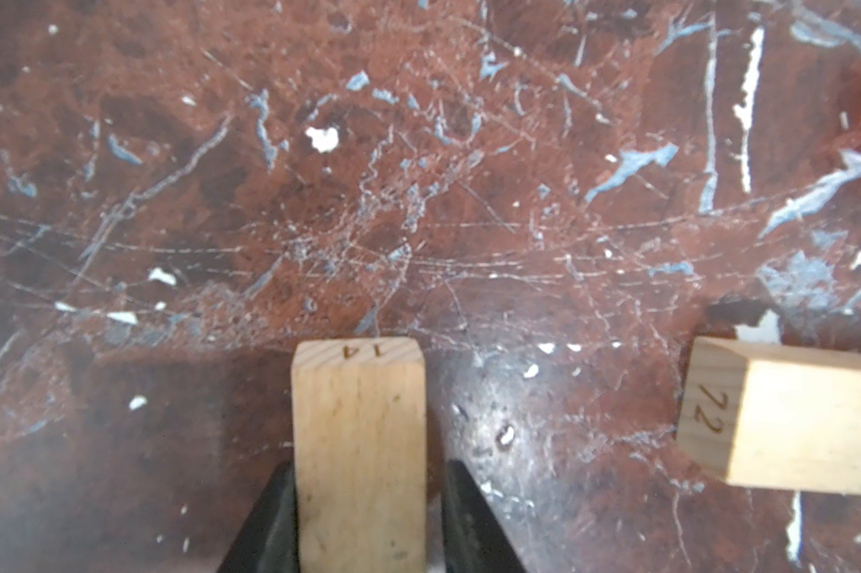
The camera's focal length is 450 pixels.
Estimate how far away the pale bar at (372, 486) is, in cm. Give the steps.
Physical size ~ 2.5 cm
Opposite edges: (295, 489), (426, 485)
Apparent size = sqrt((426 - 295)**2 + (489 - 485)**2) = 131 px
Depth = focal length * physical size / apparent size = 450 * 2.5 / 131 = 8.6 cm
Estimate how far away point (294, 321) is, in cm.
9.5
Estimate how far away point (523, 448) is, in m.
0.102
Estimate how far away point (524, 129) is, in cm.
9.5
